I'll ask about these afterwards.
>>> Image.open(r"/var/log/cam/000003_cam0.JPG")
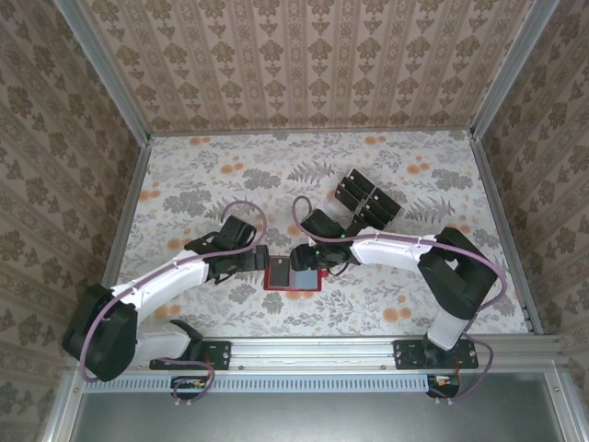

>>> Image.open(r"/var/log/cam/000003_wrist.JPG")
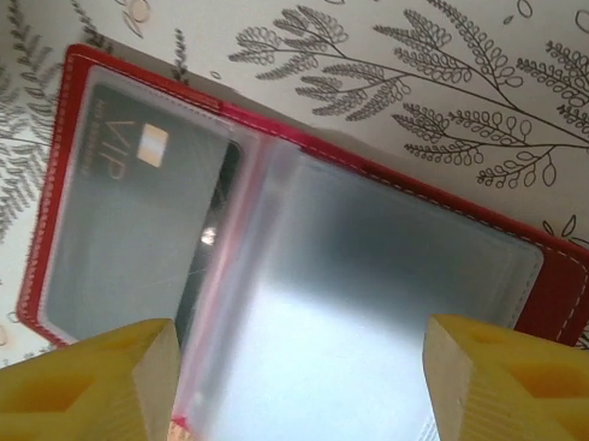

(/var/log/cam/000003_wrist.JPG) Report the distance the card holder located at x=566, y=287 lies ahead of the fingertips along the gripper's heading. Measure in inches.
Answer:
Along the tool axis, the card holder located at x=566, y=287 sits beyond the tool tip by 0.5 inches.
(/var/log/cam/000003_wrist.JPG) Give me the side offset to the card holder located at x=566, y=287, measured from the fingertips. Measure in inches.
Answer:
Taken left-right from the claw, the card holder located at x=566, y=287 is located 2.3 inches right.
